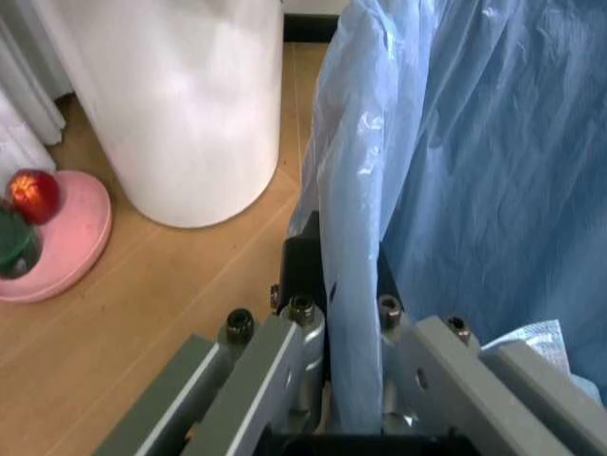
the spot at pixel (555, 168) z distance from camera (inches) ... 7.0
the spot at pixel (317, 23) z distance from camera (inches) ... 35.3
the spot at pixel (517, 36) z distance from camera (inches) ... 6.2
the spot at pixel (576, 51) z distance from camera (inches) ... 6.0
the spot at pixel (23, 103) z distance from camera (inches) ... 22.8
